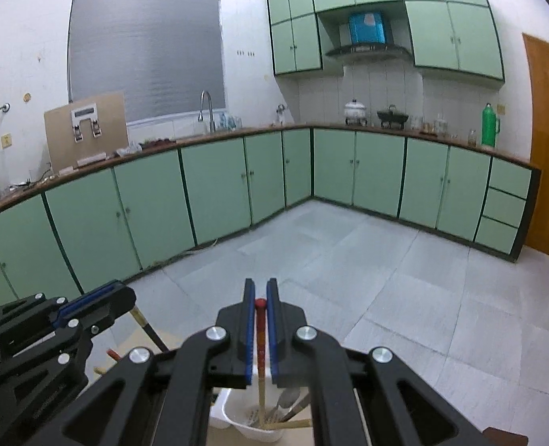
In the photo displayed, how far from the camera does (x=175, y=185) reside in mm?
1433

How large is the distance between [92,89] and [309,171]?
2108mm

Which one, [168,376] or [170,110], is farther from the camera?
[170,110]

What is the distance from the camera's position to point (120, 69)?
4.315 feet

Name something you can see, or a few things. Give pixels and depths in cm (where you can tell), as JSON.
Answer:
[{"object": "dark pan", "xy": [393, 117], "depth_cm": 180.9}, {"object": "white pot", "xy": [355, 108], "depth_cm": 204.2}, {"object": "green flask", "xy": [490, 125]}, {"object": "sink tap", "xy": [212, 123], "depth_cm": 189.9}, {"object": "red chopstick", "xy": [260, 356]}, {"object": "shuttered window", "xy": [148, 50]}]

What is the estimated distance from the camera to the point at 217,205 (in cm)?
169.3

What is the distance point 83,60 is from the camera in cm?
106.2

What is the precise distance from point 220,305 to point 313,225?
1.088 m

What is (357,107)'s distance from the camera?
80.12 inches

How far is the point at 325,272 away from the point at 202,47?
2.130m

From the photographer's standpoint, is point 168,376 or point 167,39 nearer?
point 168,376

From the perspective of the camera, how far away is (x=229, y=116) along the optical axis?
83.78 inches

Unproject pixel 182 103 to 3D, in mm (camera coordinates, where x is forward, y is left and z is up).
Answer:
(1800, 766, 1022)

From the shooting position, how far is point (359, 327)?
1.023 metres

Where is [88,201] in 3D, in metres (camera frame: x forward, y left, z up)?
(1.050, 1.010, 0.121)

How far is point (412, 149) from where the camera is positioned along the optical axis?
164.1 centimetres

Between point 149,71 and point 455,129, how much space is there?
105.55 inches

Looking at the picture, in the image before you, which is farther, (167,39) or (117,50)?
(167,39)
